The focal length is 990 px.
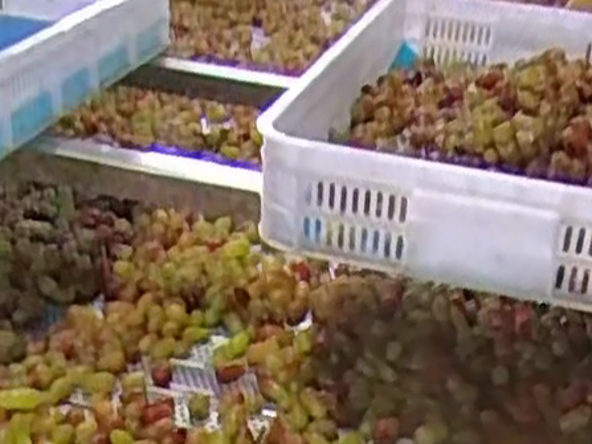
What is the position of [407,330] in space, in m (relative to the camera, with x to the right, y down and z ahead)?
(0.114, 0.111, 1.012)

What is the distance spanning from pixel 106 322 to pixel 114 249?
11.9cm

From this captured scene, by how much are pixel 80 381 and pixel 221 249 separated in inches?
9.29

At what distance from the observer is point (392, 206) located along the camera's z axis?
0.780 meters

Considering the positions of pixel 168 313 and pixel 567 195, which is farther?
pixel 168 313

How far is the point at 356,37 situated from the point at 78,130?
0.522 metres

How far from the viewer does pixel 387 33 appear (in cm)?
109.0

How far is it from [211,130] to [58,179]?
276 millimetres

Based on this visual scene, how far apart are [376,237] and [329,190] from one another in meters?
0.056

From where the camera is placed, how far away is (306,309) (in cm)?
102.8

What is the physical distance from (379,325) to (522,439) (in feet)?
0.668

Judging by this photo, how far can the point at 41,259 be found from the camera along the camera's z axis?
3.694ft

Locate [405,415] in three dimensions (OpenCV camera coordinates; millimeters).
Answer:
(100, 176, 896)

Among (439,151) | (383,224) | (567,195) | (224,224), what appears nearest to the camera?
(567,195)

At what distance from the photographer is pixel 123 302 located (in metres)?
1.041

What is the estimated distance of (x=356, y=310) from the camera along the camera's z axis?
103.7 cm

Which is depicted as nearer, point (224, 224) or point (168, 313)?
point (168, 313)

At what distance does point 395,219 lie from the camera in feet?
2.586

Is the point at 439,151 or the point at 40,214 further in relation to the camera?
the point at 40,214

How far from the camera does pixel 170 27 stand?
4.623ft

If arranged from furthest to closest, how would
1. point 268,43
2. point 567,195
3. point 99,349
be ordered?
point 268,43
point 99,349
point 567,195

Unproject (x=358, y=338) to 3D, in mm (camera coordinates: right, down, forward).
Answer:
(62, 115, 978)

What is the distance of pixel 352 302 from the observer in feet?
3.454
